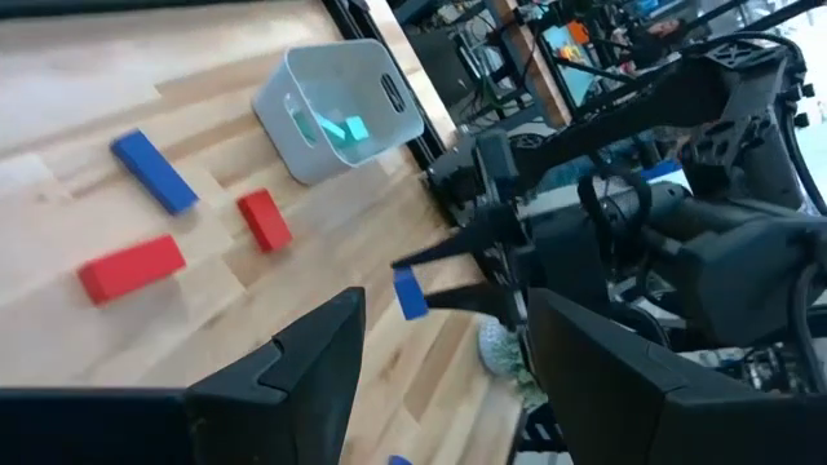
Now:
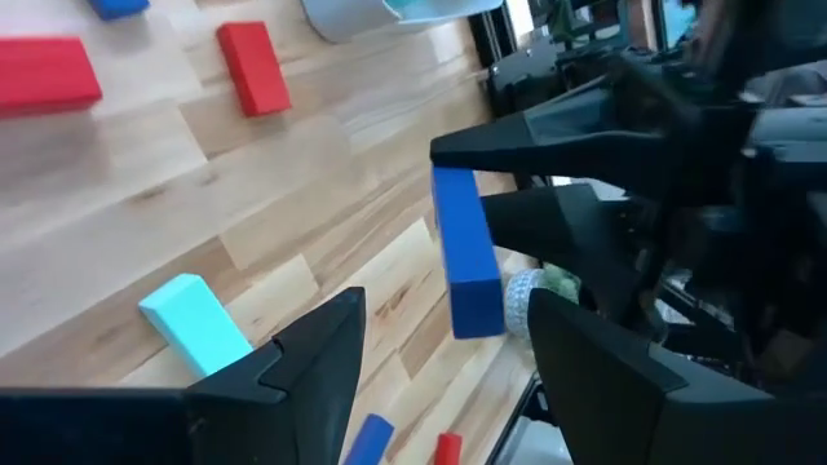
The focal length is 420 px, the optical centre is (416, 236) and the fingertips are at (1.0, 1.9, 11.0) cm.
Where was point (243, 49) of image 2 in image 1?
[256, 209]
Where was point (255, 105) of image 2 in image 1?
[269, 244]
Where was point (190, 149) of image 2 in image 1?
[233, 283]
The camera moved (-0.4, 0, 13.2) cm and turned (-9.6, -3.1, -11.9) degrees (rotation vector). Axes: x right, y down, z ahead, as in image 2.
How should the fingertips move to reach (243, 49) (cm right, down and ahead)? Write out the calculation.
In image 1: (256, 209)
Lens distortion: small
Corrected for the turn = (256, 209) rotated by (9.6, 3.1, 11.9) degrees = (293, 108)
Shift in y = 108 − 49 = 59 px
Pixels from centre = 108 − 236 = -128 px
Depth = (focal length × move down − pixels from centre × move ahead) / shift = (420 × 0 − (-128) × 13.2) / 59 = (0 − (-1689.6)) / 59 = 1689.6 / 59 = 28.6 cm
Right of the camera ≈ -11.9 cm
Down from the camera ≈ -12.9 cm
Offset = (right, down, depth) − fingertips = (-11.9, -12.9, 28.6) − (1.0, 1.9, 11.0) = (-12.9, -14.8, 17.6) cm
Would closing now pinch that exact spot? no
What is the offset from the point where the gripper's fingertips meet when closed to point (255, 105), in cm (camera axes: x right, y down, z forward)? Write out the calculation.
In image 1: (269, 244)
Lens distortion: small
Corrected for the turn = (269, 244) rotated by (9.6, 3.1, 11.9) degrees = (301, 146)
Shift in x = 301 − 255 = 46 px
Pixels from centre = 301 − 416 = -115 px
Depth = (focal length × move right − pixels from centre × move ahead) / shift = (420 × (-0.4) − (-115) × 13.2) / 46 = (-168 − (-1518)) / 46 = 1350 / 46 = 29.3 cm
Right of the camera = (x − centre x) × depth / focal length = (255 − 416) × 29.3 / 420 = -11.2 cm
Down from the camera = (y − centre y) × depth / focal length = (105 − 236) × 29.3 / 420 = -9.1 cm
Offset = (right, down, depth) − fingertips = (-11.2, -9.1, 29.3) − (1.0, 1.9, 11.0) = (-12.2, -11.0, 18.3) cm
Would closing now pinch that exact spot? no
